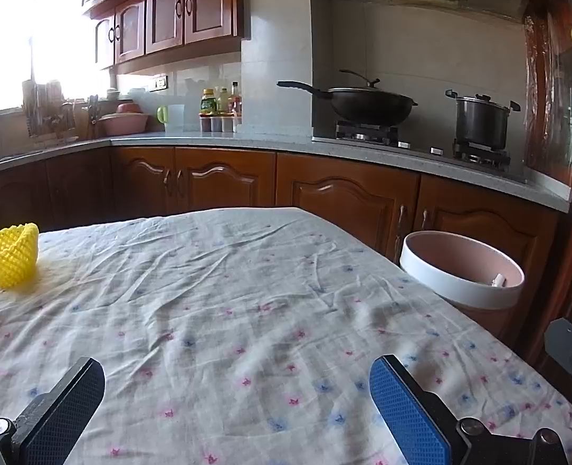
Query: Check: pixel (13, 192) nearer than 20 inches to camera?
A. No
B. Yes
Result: A
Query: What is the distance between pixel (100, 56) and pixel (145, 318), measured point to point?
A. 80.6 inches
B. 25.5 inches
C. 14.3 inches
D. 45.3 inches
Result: A
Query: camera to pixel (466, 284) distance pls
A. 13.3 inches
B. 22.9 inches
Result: A
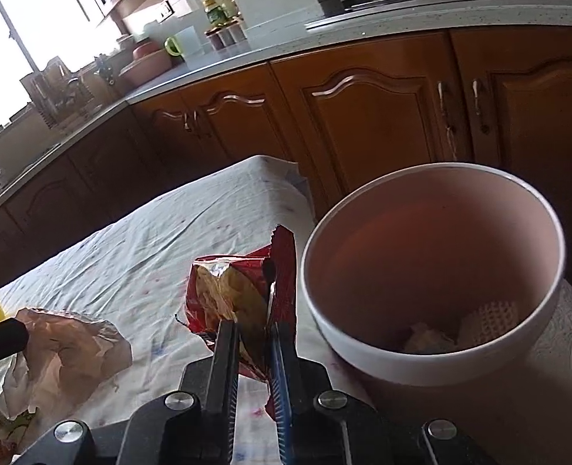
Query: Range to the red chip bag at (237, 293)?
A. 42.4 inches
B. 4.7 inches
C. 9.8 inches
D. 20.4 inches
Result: B
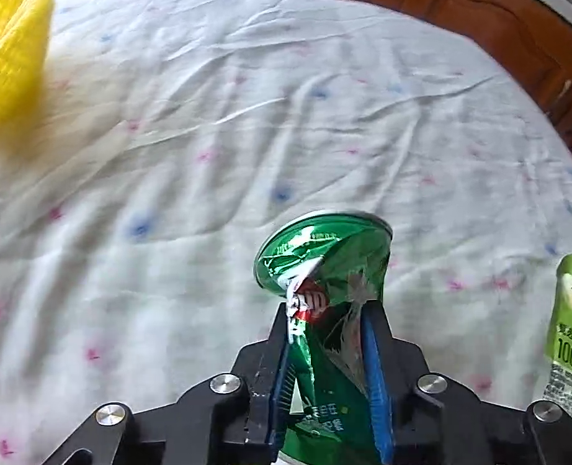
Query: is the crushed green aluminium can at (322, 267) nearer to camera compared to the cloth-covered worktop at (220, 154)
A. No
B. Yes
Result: B
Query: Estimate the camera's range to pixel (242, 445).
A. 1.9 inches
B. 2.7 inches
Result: B
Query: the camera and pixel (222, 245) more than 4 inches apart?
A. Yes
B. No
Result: A
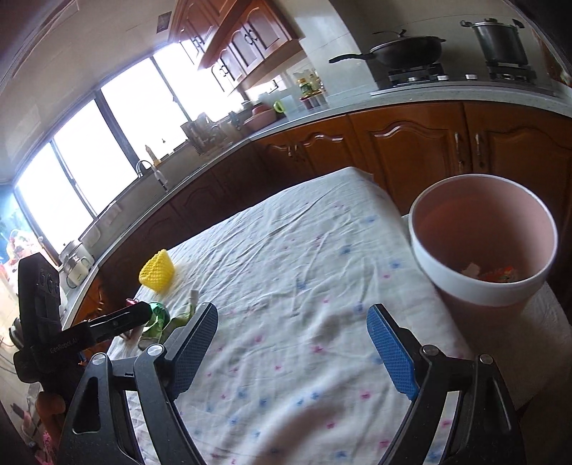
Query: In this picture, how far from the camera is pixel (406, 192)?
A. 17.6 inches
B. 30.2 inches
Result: B
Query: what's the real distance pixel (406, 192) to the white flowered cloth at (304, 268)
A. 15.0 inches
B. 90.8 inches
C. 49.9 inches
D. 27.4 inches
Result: D
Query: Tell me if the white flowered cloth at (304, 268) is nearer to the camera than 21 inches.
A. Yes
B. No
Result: A
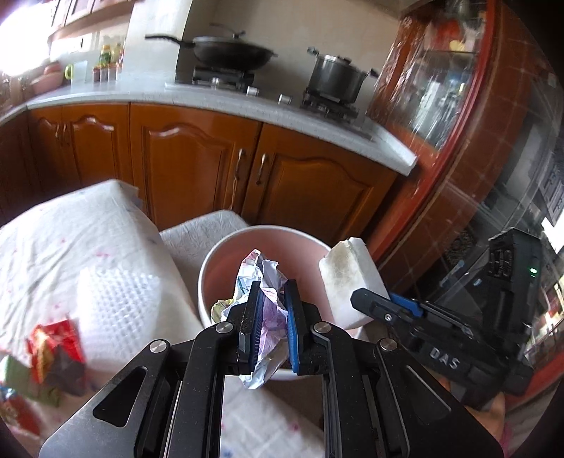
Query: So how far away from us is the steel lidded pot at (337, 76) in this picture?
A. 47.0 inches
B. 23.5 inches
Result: B
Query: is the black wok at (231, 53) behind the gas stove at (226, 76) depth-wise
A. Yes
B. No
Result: B
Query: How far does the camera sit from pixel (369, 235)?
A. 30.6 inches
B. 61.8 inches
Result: A
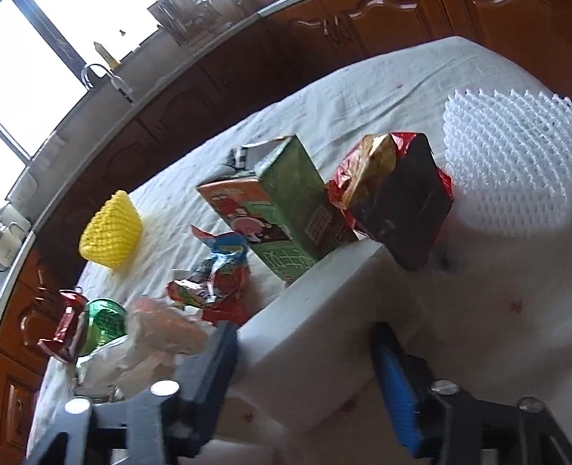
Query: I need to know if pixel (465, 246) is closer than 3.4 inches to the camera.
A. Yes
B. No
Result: B
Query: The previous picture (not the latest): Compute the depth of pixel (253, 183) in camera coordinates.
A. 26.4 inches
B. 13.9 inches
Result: A
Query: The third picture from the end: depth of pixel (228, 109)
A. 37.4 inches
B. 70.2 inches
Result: B
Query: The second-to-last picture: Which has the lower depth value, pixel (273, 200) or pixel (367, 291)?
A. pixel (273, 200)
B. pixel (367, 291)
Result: B
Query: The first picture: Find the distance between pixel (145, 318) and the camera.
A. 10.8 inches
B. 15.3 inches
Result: A
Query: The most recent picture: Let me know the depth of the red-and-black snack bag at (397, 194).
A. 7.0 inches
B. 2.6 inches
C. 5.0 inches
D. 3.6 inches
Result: C
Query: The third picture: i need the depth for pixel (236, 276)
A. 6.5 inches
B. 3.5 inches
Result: A
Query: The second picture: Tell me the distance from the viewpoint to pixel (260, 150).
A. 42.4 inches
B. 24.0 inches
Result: A
